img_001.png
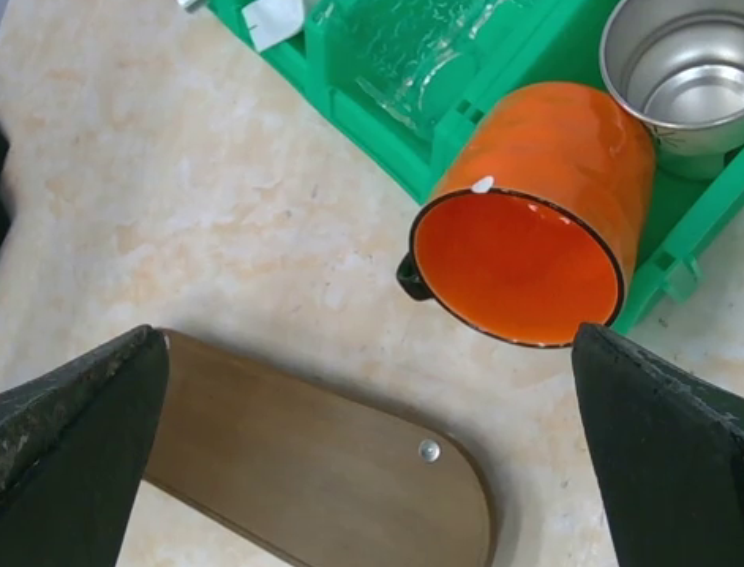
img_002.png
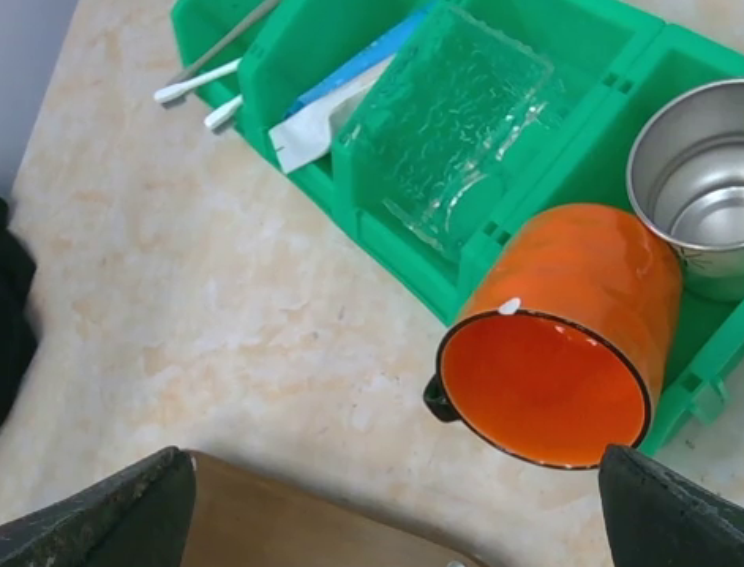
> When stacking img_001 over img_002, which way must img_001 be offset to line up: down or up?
Down.
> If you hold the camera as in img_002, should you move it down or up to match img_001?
Down.
